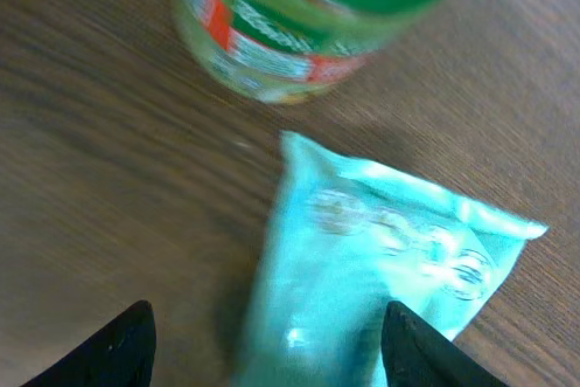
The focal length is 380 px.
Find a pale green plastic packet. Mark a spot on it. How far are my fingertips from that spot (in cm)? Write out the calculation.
Where the fingertips would meet: at (261, 322), depth: about 9.5 cm
Pale green plastic packet: at (381, 239), depth: about 11.8 cm
Forward = object depth - fingertip depth = 11.8 - 9.5 = 2.3 cm
Right of the fingertips: about 3.7 cm
Down from the fingertips: about -1.8 cm
Straight-line distance = sqrt(forward^2 + right^2 + down^2) = sqrt(2.3^2 + 3.7^2 + (-1.8)^2) = 4.7 cm
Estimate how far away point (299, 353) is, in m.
0.120
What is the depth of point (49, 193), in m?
0.112
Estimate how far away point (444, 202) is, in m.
0.126
